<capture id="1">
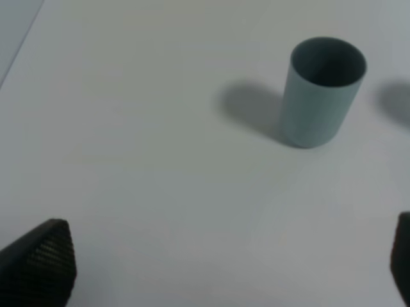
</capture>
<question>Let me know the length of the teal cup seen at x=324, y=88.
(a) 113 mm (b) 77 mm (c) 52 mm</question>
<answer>(a) 113 mm</answer>
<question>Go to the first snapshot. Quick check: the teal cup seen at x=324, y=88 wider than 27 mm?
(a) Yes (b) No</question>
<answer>(a) Yes</answer>
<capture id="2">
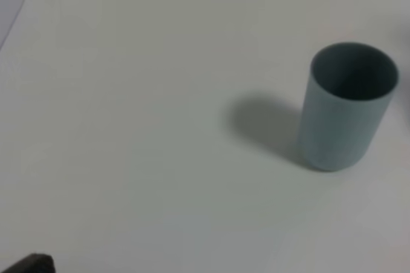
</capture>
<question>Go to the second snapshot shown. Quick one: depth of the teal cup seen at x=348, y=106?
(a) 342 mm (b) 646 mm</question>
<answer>(a) 342 mm</answer>
